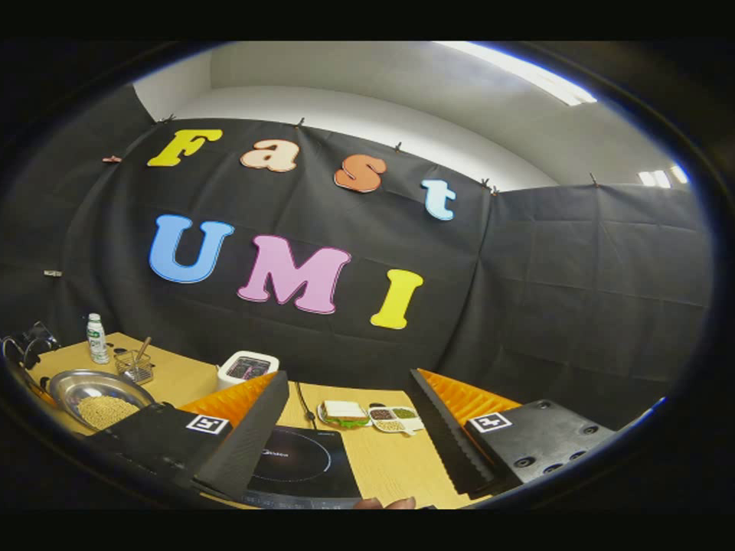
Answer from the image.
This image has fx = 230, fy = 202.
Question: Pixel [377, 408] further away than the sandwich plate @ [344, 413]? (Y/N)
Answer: Y.

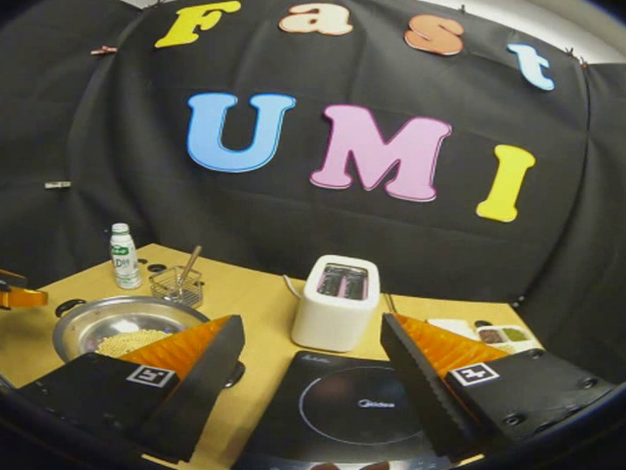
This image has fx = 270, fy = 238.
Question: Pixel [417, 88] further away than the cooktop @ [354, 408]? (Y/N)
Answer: Y.

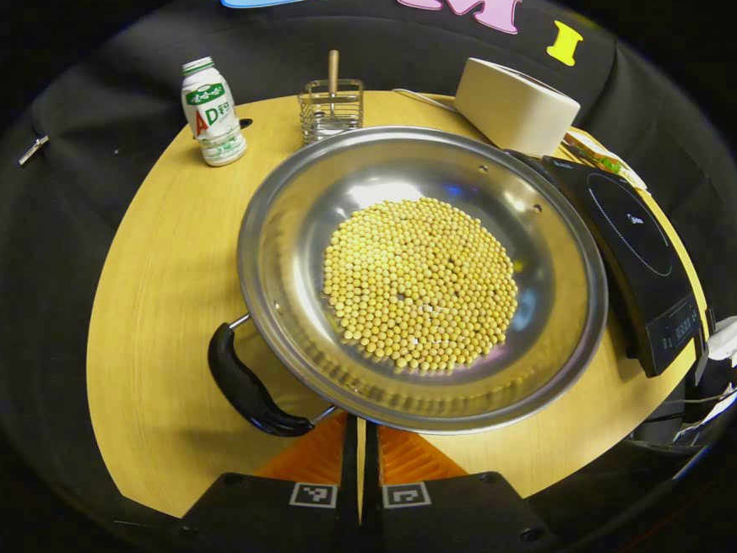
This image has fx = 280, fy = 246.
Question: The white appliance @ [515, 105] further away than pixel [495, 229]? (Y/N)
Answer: Y.

